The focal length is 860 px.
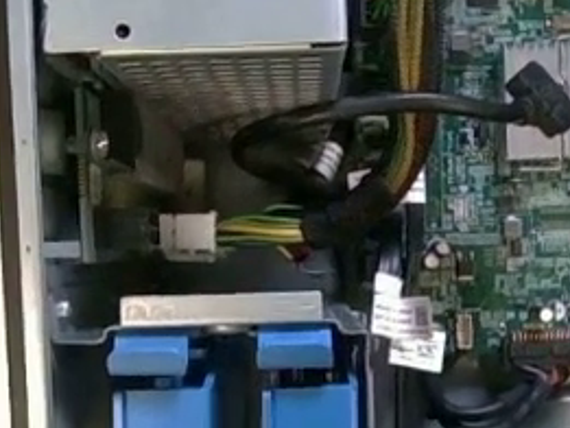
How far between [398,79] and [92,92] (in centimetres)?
8.9

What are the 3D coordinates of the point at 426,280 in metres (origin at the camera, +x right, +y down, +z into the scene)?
(0.054, 0.026, 0.325)

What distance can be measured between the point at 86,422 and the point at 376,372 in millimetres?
99

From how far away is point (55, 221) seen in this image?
18.6cm

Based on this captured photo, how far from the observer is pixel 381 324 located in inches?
10.36

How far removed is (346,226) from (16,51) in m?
0.115

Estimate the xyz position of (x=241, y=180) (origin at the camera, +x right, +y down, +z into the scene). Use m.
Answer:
(-0.016, -0.012, 0.328)

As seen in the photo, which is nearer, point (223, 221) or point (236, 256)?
point (223, 221)

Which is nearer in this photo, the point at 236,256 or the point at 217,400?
the point at 217,400

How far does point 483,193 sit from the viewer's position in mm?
326

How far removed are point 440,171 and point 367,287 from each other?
7.4cm

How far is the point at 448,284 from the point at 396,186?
0.084 metres

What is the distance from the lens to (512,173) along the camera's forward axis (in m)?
0.326

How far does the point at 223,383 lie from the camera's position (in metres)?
0.202

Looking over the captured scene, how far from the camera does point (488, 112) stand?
24.9 cm

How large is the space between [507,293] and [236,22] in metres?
0.186

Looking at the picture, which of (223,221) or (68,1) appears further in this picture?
(223,221)

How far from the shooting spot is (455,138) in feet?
1.074

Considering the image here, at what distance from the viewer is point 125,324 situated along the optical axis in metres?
0.187

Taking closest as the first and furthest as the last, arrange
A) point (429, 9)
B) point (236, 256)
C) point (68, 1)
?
point (68, 1) < point (429, 9) < point (236, 256)

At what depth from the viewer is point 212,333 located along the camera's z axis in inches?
7.69

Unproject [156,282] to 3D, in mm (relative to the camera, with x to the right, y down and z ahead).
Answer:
(-35, 19, 233)

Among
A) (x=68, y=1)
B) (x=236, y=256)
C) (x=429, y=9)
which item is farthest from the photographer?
(x=236, y=256)
